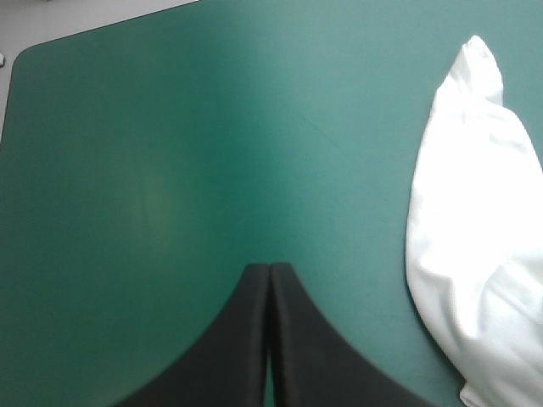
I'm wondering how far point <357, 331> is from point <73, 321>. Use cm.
28.6
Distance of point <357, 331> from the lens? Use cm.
37.9
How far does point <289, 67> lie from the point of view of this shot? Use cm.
53.2
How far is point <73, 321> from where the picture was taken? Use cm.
43.5
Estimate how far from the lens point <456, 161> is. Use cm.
43.4
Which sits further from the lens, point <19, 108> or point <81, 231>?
point <19, 108>
